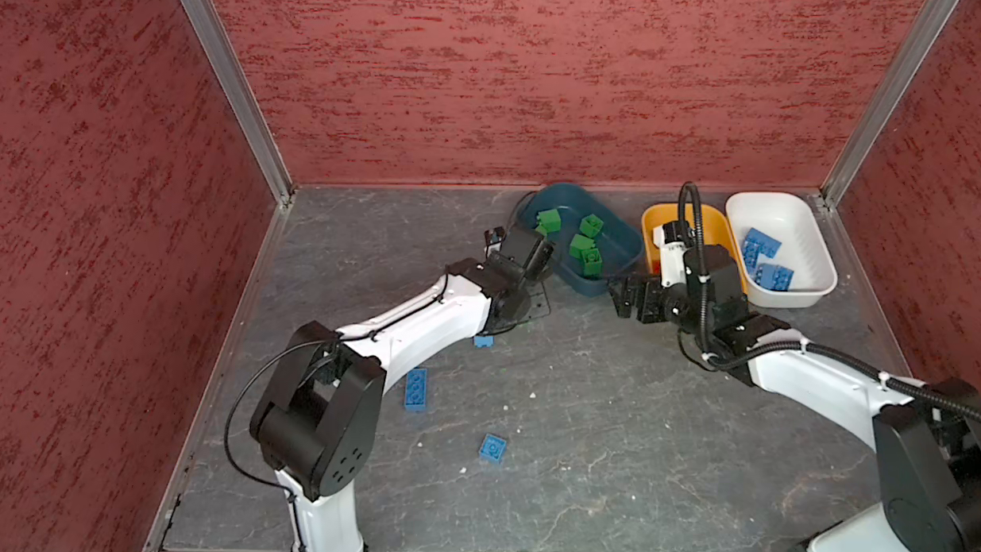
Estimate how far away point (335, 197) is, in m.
1.231
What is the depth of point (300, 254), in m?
1.133
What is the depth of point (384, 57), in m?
1.020
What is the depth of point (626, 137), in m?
1.161
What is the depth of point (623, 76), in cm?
104.7
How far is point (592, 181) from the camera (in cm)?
126.7
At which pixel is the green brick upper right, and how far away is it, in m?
(581, 246), 1.106 m
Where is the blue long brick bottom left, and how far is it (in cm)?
(492, 447), 87.5 cm
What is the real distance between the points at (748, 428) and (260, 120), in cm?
105.5
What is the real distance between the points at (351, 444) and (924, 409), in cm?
49.4
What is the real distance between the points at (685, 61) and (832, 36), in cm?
24.8
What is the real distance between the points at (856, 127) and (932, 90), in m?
0.167
